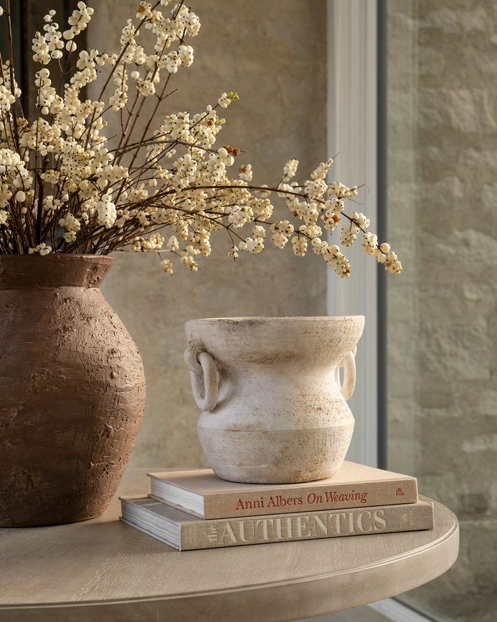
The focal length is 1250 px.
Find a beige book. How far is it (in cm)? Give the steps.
Location: (269, 527)
Edges: (123, 521), (431, 521)
Span in pixels = 431 - 123 = 308 px
Physical span: about 38.4 cm
Distance = focal length * physical span / span in pixels = 1250 * 38.4 / 308 = 155.8 cm
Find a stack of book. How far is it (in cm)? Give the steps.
Location: (275, 507)
Edges: (123, 513), (431, 504)
Span in pixels = sqrt((431 - 123)^2 + (513 - 504)^2) = 308 px
Physical span: about 38.6 cm
Distance = focal length * physical span / span in pixels = 1250 * 38.6 / 308 = 156.7 cm
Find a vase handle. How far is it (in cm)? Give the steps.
Location: (202, 376)
Edges: (193, 340), (210, 411)
Span in pixels = sqrt((210 - 193)^2 + (411 - 340)^2) = 73 px
Physical span: about 9.5 cm
Distance = focal length * physical span / span in pixels = 1250 * 9.5 / 73 = 162.7 cm
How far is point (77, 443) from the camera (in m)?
1.62
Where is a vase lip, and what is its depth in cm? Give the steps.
Location: (278, 319)
Edges: (185, 322), (364, 316)
Span in pixels = sqrt((364 - 185)^2 + (322 - 316)^2) = 179 px
Physical span: about 22.9 cm
Distance = focal length * physical span / span in pixels = 1250 * 22.9 / 179 = 159.9 cm
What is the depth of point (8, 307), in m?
1.65
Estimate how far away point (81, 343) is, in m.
1.66
